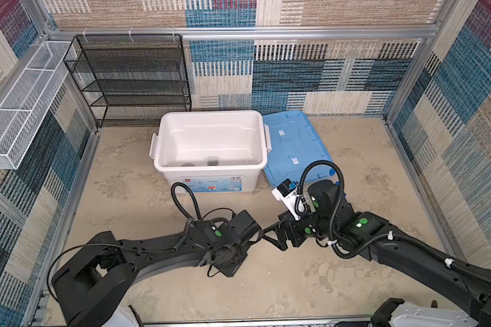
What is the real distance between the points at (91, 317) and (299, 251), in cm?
45.0
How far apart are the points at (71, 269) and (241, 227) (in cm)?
33.3
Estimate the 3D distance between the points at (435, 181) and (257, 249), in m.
0.64
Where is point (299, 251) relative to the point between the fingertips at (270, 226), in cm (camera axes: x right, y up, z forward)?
5.7, -3.5, -9.1
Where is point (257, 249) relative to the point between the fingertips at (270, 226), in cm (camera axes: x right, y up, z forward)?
-2.2, -9.8, 11.3
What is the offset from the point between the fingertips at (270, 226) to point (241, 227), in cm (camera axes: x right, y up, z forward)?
-7.9, 3.1, -13.4
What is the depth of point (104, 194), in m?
1.02
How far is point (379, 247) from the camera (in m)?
0.55
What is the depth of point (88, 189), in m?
1.05
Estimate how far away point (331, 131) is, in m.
1.21
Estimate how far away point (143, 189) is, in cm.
104.2
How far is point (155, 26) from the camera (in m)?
0.97
